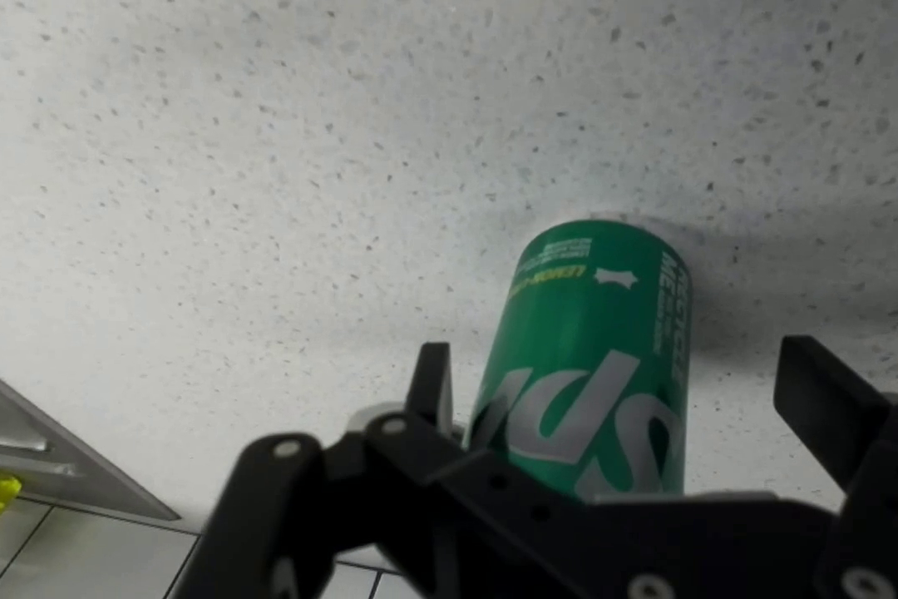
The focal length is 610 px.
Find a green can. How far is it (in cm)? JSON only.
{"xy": [580, 404], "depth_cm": 14.1}
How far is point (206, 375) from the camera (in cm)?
33.6
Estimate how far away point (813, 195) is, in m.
0.164
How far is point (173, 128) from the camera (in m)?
0.202
